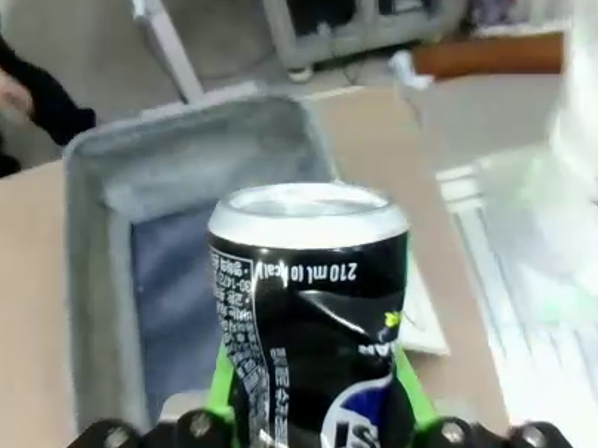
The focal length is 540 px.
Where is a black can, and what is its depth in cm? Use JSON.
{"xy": [310, 256], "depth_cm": 11.0}
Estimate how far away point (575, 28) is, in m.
0.352
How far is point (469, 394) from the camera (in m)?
0.395
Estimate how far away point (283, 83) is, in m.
1.666
